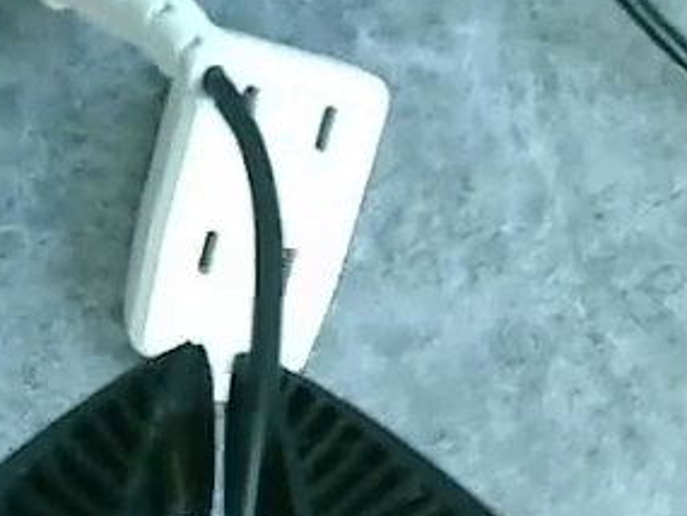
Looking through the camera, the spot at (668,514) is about two hundred sixteen millimetres away.
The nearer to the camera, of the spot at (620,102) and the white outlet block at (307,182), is the white outlet block at (307,182).
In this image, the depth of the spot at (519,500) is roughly two hundred four millimetres.
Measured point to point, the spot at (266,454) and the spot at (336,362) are seventy-three millimetres apart.
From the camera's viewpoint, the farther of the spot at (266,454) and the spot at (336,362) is the spot at (336,362).
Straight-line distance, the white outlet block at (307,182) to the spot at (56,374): fifty millimetres.
